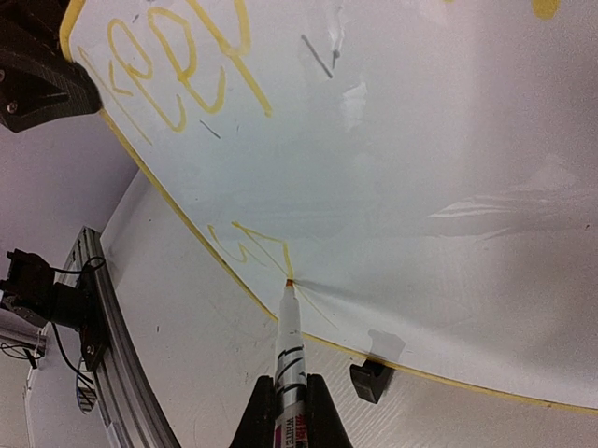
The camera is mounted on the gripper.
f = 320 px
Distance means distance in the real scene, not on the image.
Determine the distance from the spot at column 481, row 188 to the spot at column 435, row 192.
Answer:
0.4 inches.
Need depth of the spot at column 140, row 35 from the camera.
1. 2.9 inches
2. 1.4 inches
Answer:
1. 2.9 inches
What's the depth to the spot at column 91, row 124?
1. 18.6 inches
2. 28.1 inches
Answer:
1. 18.6 inches
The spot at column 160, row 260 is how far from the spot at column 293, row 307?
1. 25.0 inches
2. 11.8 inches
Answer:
2. 11.8 inches
